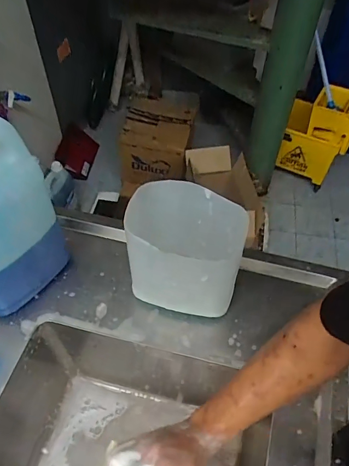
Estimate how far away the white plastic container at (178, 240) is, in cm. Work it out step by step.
Opposite edges: (188, 181), (188, 315)
Actual span ≈ 23.5 cm
Apparent span = 315 − 181 = 134 px
Focal length ≈ 380 px
Distance from the camera = focal length × actual span / apparent span = 380 × 23.5 / 134 = 66.6 cm
